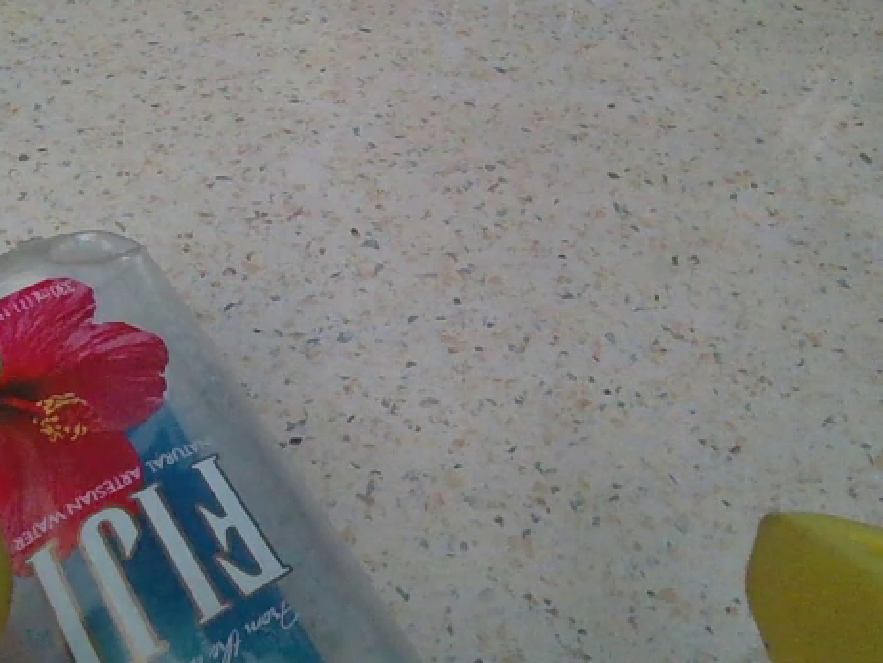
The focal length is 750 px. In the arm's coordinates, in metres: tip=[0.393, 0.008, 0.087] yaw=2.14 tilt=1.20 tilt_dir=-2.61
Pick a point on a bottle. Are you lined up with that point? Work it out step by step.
Bottle: pixel (58, 401)
Going straight down, the gripper lands at: (363, 619)
Offset right in the picture ~ -0.052 m
Offset up in the picture ~ 0.032 m
Picture right, in the arm's axes = (cos(yaw), sin(yaw)) = (cos(2.14), sin(2.14)) = (-0.539, 0.842)
Picture up, in the arm's axes = (-sin(yaw), cos(yaw)) = (-0.842, -0.539)
Move = offset right * picture right + offset up * picture up = -0.052 * (-0.539, 0.842) + 0.032 * (-0.842, -0.539) = (0.001, -0.061) m
Target = tip + move = (0.393, 0.008) + (0.001, -0.061) = (0.394, -0.053) m
Length of the move = sqrt(0.001**2 + (-0.061)**2) = 0.061 m
Lined up (within 0.02 m)? 0.061 >= 0.02, so no
